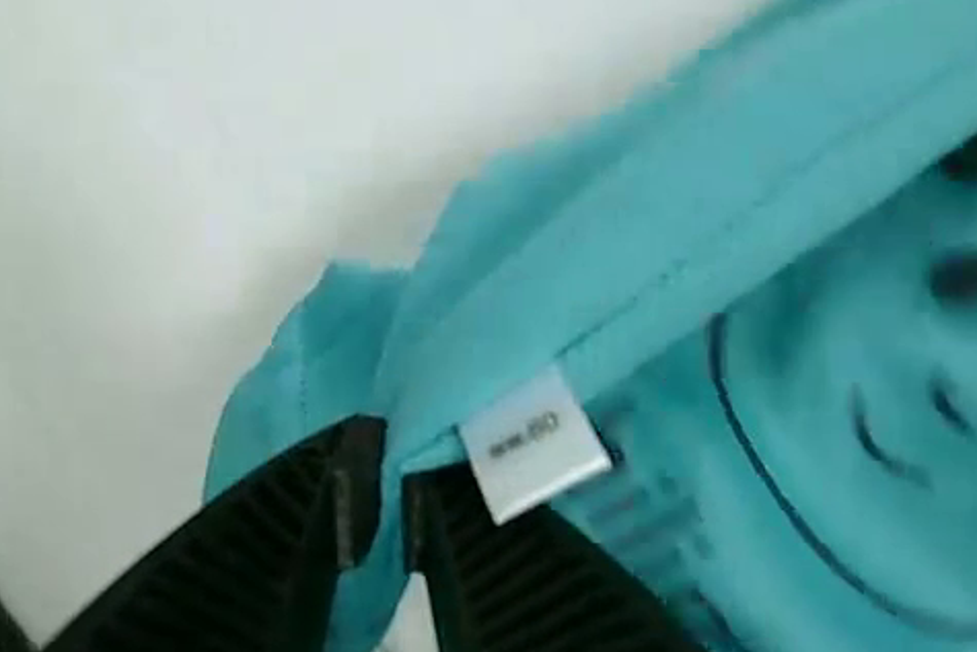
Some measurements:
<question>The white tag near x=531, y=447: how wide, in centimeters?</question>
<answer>1.5 centimeters</answer>
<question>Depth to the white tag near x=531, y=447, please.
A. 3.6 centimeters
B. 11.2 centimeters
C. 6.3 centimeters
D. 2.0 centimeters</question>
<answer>B. 11.2 centimeters</answer>
